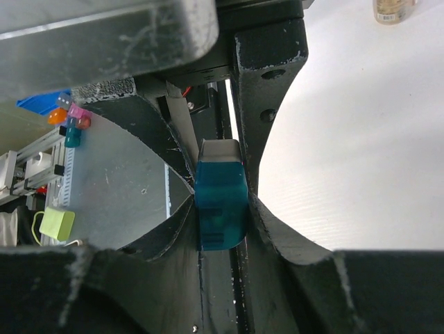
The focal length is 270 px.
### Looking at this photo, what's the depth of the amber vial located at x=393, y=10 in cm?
36.7

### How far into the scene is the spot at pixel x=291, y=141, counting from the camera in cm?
42.5

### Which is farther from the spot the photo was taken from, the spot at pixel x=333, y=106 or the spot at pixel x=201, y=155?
spot at pixel x=333, y=106

